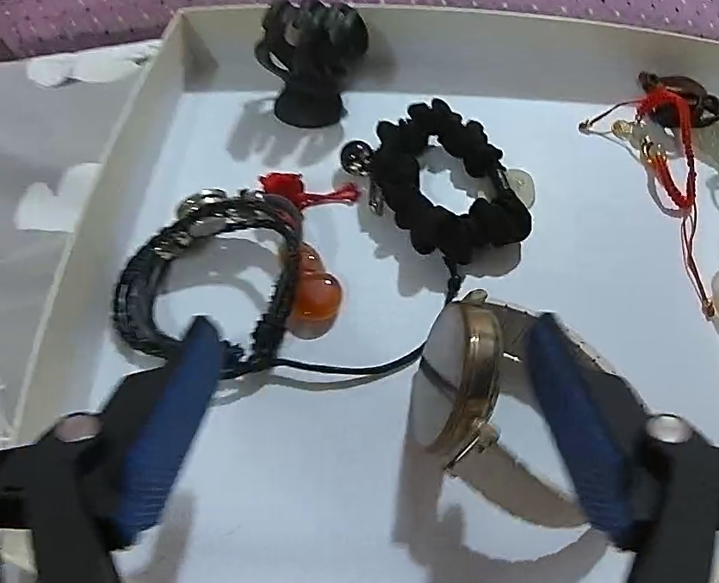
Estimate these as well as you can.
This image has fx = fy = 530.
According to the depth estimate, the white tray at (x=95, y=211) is 17 cm from the camera.
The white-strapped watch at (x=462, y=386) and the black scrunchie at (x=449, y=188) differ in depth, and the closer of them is the white-strapped watch.
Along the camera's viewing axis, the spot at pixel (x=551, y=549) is 14 cm out.
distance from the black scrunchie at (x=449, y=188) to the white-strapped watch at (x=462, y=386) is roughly 10 cm
